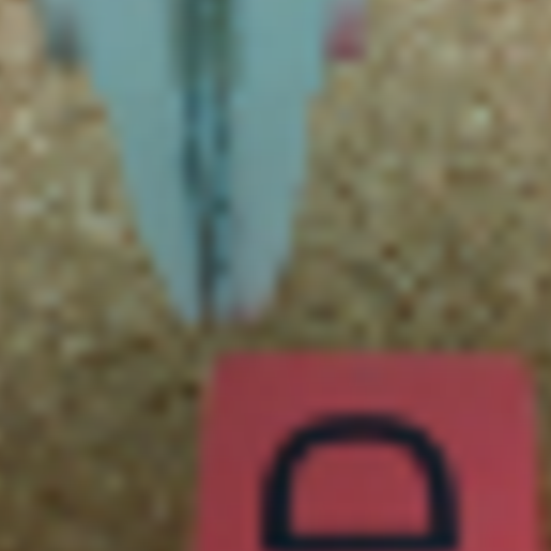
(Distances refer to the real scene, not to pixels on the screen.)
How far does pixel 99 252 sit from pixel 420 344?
47 millimetres

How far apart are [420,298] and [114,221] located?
0.146 feet

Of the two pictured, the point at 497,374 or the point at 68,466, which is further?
the point at 68,466

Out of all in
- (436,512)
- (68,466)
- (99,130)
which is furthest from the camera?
(99,130)

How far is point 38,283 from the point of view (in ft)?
0.729

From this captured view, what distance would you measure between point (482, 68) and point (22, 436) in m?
0.087

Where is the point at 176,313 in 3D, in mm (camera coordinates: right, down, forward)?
(-14, 5, 219)

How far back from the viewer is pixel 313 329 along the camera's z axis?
217 mm

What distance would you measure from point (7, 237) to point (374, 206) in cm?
5.2

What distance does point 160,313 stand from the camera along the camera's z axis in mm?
219

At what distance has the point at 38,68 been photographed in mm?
242

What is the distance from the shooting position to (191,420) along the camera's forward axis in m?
0.211

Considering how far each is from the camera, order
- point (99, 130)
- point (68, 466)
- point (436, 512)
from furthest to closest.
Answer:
point (99, 130), point (68, 466), point (436, 512)

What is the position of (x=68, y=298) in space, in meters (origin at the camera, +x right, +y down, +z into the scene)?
(-0.028, 0.003, 0.221)

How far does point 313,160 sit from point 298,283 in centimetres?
2.1

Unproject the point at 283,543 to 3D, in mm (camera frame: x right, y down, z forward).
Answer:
(1, 28, 167)

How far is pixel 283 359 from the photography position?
0.177 metres

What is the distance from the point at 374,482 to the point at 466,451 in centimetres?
1.0

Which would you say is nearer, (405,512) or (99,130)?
(405,512)

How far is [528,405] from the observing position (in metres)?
0.174

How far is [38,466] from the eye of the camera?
208 mm

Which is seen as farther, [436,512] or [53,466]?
[53,466]

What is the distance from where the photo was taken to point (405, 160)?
0.230 metres
